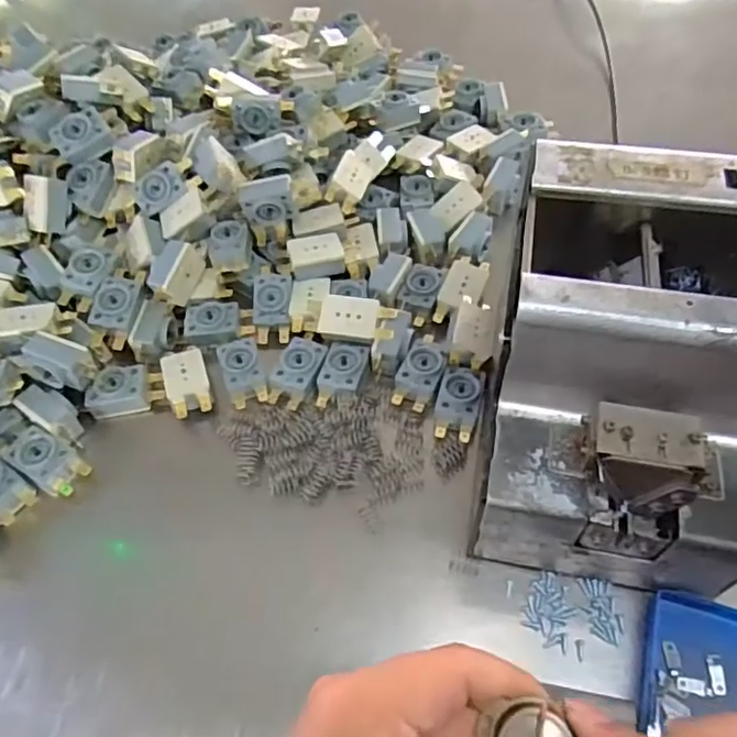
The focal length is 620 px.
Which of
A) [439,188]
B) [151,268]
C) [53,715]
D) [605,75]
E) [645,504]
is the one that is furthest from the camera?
[605,75]

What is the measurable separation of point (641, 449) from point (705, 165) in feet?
0.480

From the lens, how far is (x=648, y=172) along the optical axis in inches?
11.87

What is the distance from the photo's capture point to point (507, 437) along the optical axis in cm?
29.6

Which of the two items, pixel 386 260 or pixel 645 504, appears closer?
pixel 645 504

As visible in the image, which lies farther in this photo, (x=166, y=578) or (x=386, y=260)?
(x=386, y=260)

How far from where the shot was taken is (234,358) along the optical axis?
0.409m

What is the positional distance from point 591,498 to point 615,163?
6.44 inches

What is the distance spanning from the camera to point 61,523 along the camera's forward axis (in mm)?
365

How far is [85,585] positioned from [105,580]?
12mm

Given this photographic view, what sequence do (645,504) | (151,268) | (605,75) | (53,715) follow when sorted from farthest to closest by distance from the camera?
(605,75), (151,268), (53,715), (645,504)

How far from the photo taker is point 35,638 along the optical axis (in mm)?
331

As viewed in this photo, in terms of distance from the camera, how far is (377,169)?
49.7cm

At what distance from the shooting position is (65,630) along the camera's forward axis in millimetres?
331

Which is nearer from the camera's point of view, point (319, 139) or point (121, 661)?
point (121, 661)

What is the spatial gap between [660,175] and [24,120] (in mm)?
424

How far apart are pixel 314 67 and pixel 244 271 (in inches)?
8.93

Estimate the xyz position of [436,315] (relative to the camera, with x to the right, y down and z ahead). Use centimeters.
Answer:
(4.7, -3.7, 43.0)

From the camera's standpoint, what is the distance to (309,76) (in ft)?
1.781

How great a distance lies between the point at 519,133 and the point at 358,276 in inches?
7.94

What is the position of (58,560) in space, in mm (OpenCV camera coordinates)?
(-176, 109, 353)

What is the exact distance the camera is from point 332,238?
0.445 meters

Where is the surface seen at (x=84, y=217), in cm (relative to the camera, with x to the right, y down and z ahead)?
(-20.8, -11.1, 45.5)
